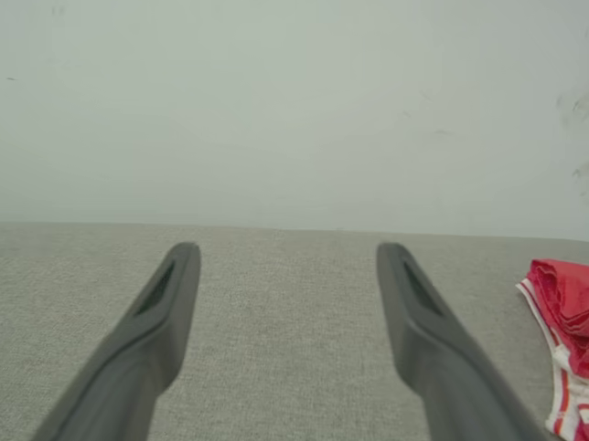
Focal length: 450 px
[request] Range to the spot at x=346, y=76, in cm?
[reply] Roughly 62.4 cm from the viewpoint.
[request] Where along the depth axis is the spot at x=530, y=162, counting from the camera, in cm?
[reply] Roughly 64.0 cm from the viewpoint.
[request] What depth would a depth sensor at the camera report for the spot at x=261, y=287, in cm?
[reply] It's roughly 38.4 cm from the lens.
[request] Is the spot at x=365, y=262 less than 100 cm away from where the picture was taken? Yes or no?
[reply] Yes
[request] From where this photo was taken, how far away is the spot at x=470, y=115, in cm?
[reply] Looks like 62.6 cm.
[request] Tell me how far into the scene the spot at x=384, y=215 sits, measured from the camera. In cm, please.
[reply] Roughly 69.5 cm.
